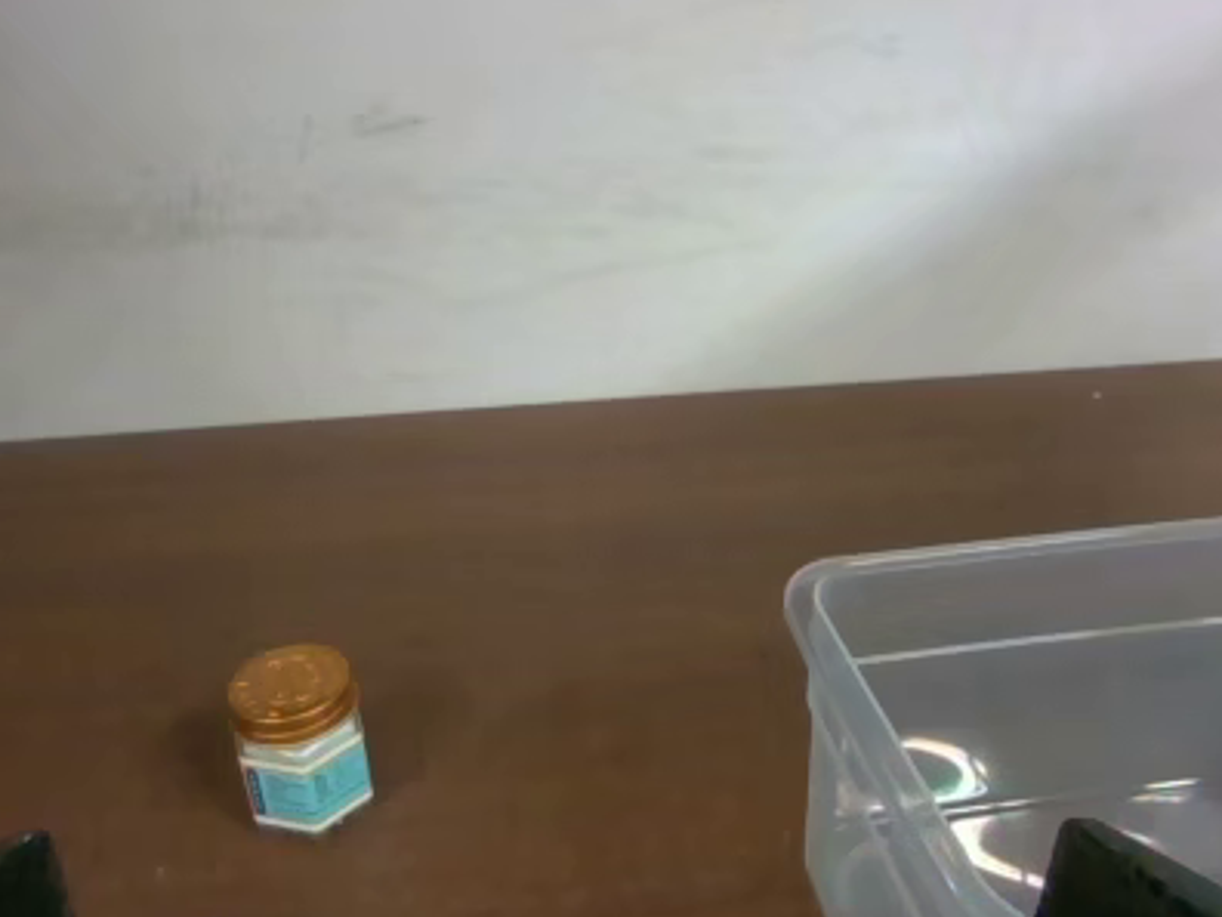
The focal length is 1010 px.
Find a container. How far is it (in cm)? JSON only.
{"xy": [1161, 677], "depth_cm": 30.1}
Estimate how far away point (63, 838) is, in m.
0.327
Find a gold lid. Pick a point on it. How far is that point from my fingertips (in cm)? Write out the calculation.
Where the fingertips would meet: pixel (554, 878), depth ≈ 9.5 cm
Gold lid: pixel (291, 693), depth ≈ 30.9 cm
Ahead = object depth - fingertip depth = 30.9 - 9.5 = 21.4 cm
Right of the fingertips ≈ -8.3 cm
Down from the fingertips ≈ 1.8 cm
Distance = sqrt(ahead^2 + right^2 + down^2) = sqrt(21.4^2 + (-8.3)^2 + 1.8^2) = 23.0 cm
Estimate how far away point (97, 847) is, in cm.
32.3
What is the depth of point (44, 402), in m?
0.603
